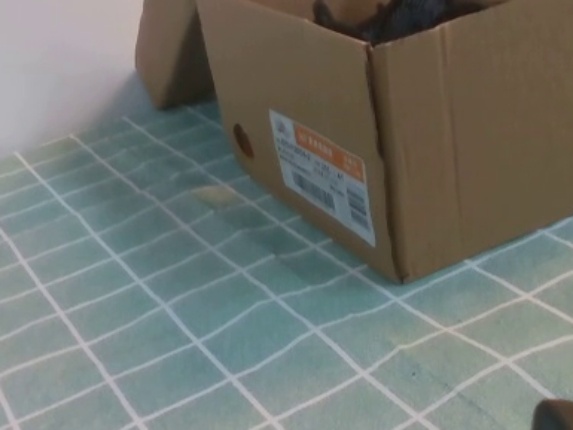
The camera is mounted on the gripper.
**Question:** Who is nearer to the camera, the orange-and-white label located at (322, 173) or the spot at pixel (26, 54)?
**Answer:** the orange-and-white label located at (322, 173)

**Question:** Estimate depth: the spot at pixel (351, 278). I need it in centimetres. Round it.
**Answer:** 47 centimetres

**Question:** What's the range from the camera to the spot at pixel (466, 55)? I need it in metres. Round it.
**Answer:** 0.43 metres

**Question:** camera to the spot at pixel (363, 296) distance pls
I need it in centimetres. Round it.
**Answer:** 45 centimetres

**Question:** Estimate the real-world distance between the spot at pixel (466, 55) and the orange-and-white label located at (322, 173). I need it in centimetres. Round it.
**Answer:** 10 centimetres

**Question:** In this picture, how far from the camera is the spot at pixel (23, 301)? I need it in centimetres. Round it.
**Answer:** 51 centimetres

